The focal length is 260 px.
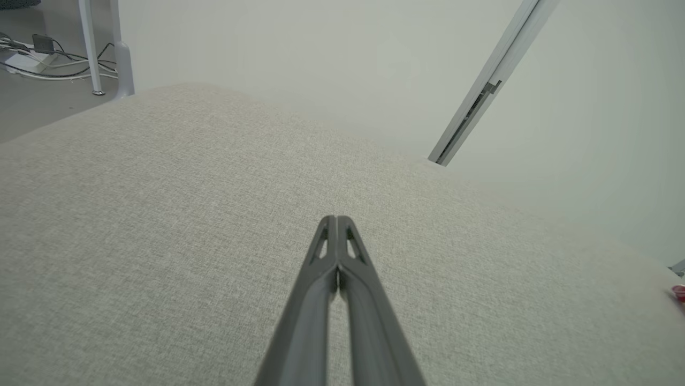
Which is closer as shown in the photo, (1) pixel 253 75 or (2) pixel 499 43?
(2) pixel 499 43

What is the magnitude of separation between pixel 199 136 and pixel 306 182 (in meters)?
0.13

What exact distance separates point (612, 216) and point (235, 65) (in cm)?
131.7

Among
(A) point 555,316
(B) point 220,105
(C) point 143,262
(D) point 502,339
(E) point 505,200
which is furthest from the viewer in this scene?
(E) point 505,200

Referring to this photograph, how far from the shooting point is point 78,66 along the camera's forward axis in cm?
108.9

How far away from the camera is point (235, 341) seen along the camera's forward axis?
0.495 ft

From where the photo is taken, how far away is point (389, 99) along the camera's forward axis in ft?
2.47

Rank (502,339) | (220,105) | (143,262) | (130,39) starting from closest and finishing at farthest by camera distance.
(143,262) < (502,339) < (220,105) < (130,39)

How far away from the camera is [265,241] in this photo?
0.676 ft

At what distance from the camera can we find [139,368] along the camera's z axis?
129mm

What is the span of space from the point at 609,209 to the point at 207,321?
118.4 centimetres

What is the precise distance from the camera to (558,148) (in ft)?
2.46

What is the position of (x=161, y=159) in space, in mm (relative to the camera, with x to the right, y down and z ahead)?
(-171, -42, 244)

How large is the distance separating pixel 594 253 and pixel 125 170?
61.7 centimetres

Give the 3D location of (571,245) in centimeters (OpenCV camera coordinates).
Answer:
(34.7, 6.2, 38.2)

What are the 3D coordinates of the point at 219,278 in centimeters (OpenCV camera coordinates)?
(-8.2, 5.0, 17.4)

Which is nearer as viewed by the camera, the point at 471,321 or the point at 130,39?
the point at 471,321

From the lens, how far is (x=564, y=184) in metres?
0.81

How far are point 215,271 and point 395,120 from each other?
2.358 feet

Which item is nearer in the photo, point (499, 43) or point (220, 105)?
point (220, 105)

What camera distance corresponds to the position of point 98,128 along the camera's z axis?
261 millimetres

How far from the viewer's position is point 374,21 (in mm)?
651

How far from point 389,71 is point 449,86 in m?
0.17
